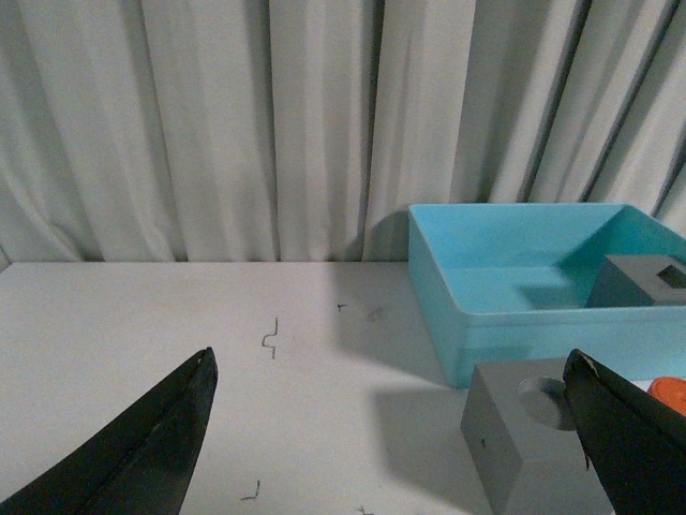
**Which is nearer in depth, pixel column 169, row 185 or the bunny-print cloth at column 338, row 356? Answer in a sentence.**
I don't see the bunny-print cloth anywhere in the frame.

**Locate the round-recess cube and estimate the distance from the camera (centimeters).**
column 531, row 440, 28.4 centimeters

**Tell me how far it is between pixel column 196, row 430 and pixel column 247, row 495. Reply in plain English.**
Straight-line distance, pixel column 196, row 430 to pixel column 247, row 495: 29.1 centimeters.

